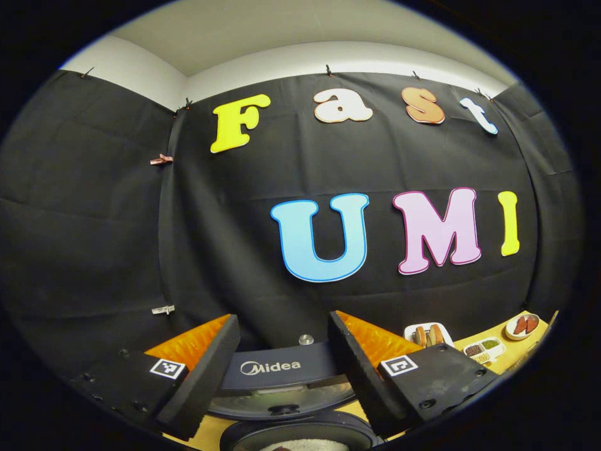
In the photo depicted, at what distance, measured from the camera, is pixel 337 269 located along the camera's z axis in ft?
2.052

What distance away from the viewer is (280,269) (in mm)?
666

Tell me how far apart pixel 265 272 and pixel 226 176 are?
458 mm

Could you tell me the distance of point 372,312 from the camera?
0.578 meters

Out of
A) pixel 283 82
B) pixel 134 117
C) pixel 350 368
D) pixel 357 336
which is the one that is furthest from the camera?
pixel 283 82

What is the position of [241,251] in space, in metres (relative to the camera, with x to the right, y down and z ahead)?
(-0.210, 0.105, 0.685)

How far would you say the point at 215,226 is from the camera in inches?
27.70

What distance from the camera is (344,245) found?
0.632 metres

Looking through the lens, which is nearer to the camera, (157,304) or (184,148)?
(157,304)

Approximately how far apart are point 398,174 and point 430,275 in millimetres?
404

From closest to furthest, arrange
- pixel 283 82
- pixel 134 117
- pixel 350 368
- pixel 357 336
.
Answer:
pixel 350 368 < pixel 357 336 < pixel 134 117 < pixel 283 82

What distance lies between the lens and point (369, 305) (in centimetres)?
58.5

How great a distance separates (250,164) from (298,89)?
0.505 meters

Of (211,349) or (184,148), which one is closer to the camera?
(211,349)

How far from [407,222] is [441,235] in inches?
5.68

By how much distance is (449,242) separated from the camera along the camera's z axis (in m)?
0.555

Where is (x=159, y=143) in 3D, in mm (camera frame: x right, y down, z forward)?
(-678, -473, 725)

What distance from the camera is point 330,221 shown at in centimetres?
65.2

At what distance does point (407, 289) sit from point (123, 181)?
1.127 meters

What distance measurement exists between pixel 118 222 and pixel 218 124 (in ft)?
2.226

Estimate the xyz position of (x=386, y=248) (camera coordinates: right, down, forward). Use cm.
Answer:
(28.1, 8.2, 60.5)

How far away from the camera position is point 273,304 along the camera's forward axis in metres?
0.639

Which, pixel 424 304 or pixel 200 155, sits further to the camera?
pixel 200 155
